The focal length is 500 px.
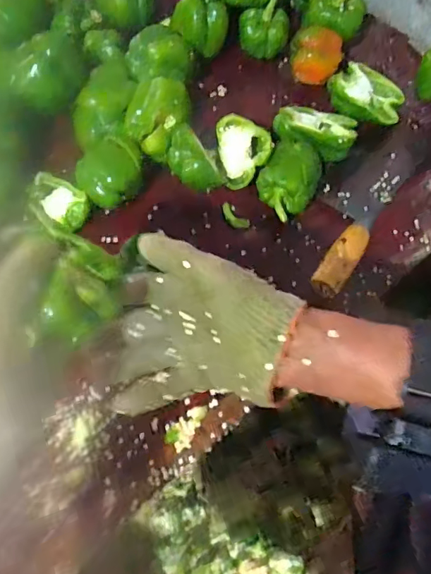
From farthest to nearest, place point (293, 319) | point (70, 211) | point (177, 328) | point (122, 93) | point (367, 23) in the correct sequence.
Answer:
point (367, 23) > point (122, 93) > point (70, 211) > point (177, 328) > point (293, 319)

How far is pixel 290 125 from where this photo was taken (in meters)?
0.55

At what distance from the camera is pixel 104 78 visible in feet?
1.84

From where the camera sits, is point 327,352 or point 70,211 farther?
point 70,211

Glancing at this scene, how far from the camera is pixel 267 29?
589 mm

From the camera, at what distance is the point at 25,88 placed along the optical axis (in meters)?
0.51

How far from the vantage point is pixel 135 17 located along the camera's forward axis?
0.60 m

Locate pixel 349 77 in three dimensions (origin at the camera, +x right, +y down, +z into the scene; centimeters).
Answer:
(15.6, -24.5, 56.6)

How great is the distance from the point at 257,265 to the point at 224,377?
0.714ft

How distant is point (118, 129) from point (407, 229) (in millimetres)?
337

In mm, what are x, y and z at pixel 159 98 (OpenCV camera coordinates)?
(-60, -203, 528)

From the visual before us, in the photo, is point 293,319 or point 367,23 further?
point 367,23

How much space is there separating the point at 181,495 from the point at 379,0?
27.23 inches

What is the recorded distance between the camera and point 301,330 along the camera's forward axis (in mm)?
320

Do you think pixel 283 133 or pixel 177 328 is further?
pixel 283 133

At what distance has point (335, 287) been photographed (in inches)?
19.48

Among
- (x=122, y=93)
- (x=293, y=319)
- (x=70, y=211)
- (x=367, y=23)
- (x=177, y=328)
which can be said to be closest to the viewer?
(x=293, y=319)

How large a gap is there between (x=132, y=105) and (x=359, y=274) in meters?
0.31

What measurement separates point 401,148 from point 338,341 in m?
0.36

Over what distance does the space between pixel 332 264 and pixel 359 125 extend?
0.18 meters

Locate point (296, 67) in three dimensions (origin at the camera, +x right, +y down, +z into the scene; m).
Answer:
(0.099, -0.269, 0.595)

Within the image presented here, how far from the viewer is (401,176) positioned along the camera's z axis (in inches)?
21.86

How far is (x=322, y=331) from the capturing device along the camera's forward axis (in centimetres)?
32.1
